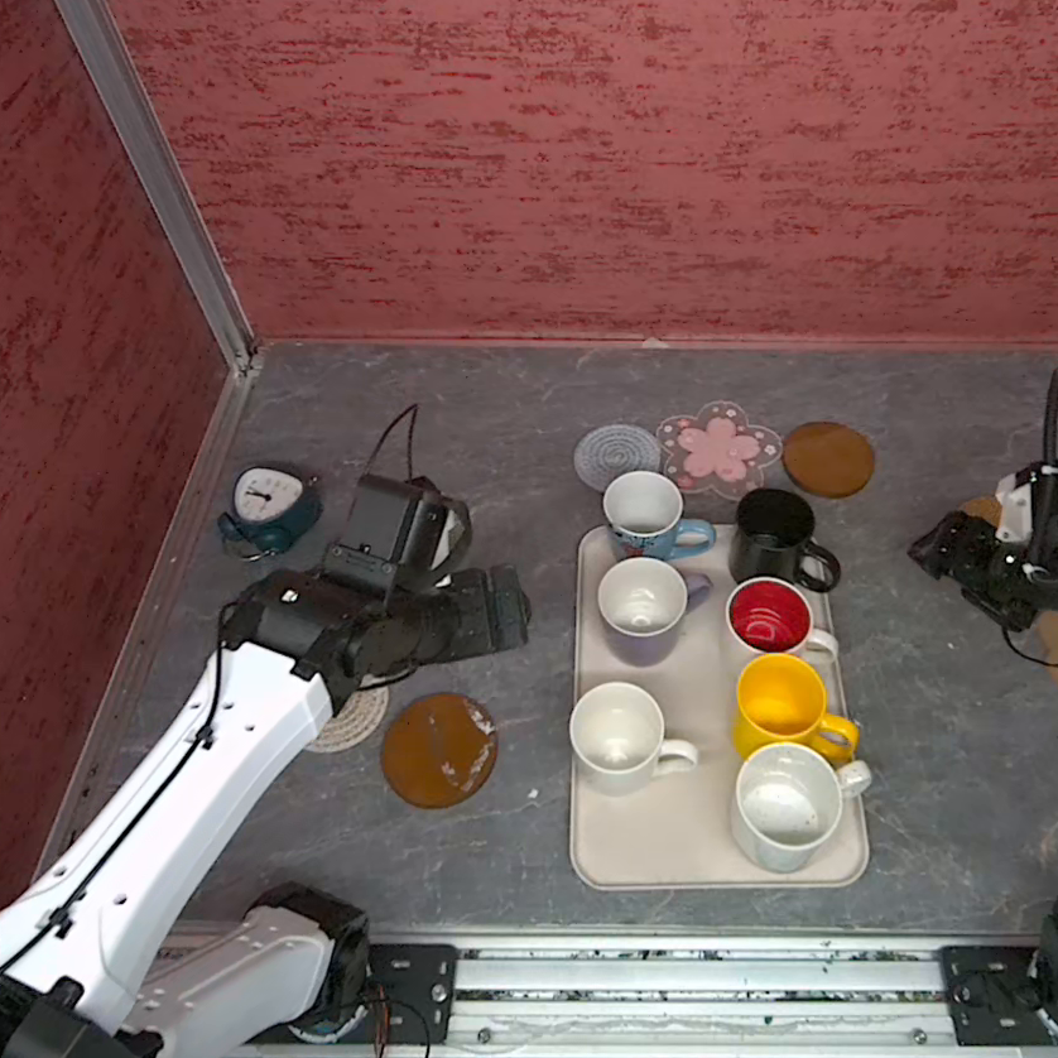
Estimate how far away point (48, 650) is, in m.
0.883
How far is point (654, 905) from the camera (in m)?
0.808
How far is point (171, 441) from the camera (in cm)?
112.0
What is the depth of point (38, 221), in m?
0.864
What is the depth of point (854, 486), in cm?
109.4
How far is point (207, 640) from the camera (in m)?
0.968
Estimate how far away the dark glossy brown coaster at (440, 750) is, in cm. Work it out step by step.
Endpoints: (380, 750), (500, 750)
Real size: about 11.9 cm
Apparent size = 500 - 380 = 120 px
Focal length: about 910 px
Depth = focal length * real size / apparent size = 910 * 11.9 / 120 = 90.2 cm
